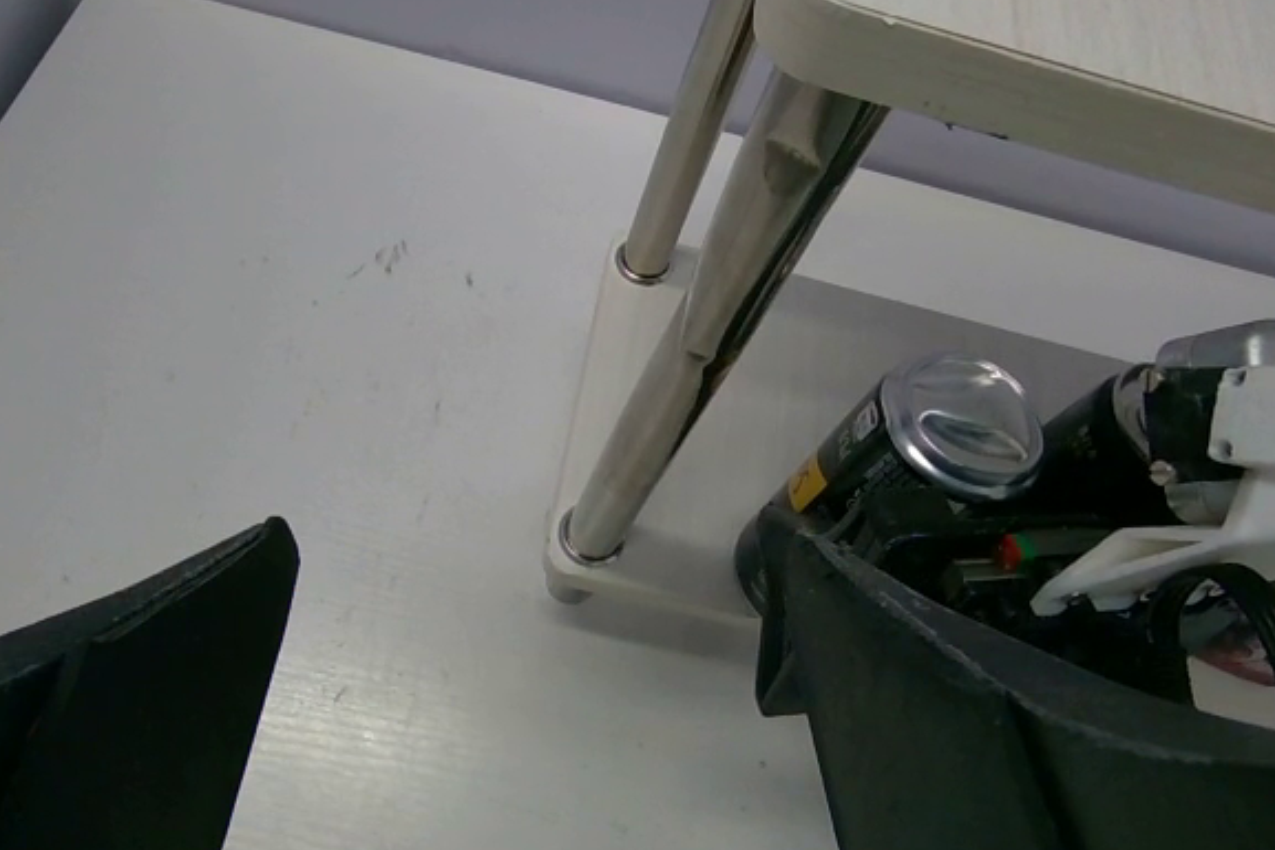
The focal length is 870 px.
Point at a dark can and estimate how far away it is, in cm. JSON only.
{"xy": [951, 425], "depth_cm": 26.8}
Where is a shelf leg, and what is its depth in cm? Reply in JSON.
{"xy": [807, 137], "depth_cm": 16.5}
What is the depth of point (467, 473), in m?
0.462
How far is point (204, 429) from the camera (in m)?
0.449
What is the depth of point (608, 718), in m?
0.419
